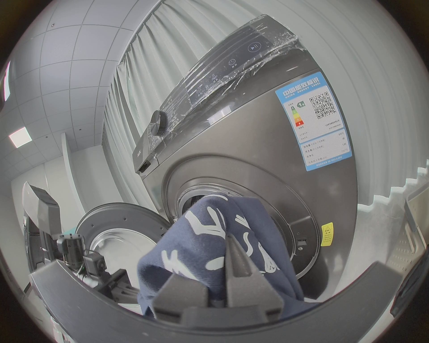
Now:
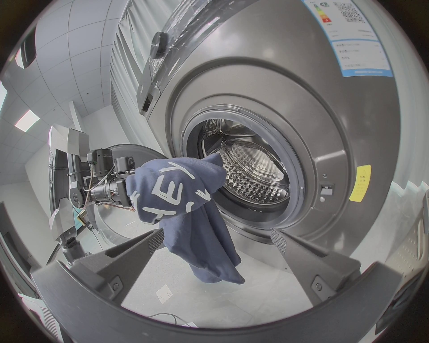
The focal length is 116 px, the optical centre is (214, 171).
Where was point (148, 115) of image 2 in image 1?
[143, 176]
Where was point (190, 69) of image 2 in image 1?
[187, 154]
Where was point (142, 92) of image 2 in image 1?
[140, 155]
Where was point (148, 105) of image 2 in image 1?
[145, 168]
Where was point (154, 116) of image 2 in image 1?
[150, 179]
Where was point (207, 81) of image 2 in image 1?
[200, 165]
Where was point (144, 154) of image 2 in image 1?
[137, 214]
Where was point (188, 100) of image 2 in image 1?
[184, 175]
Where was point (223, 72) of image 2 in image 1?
[214, 161]
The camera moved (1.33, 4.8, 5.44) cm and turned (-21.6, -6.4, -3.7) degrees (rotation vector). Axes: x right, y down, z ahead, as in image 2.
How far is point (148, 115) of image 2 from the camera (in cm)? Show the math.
Match in image 1: (143, 176)
Lens distortion: too large to triangulate
Depth ≈ 35.3 cm
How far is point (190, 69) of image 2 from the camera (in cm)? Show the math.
Match in image 1: (187, 154)
Lens distortion: too large to triangulate
Depth ≈ 15.1 cm
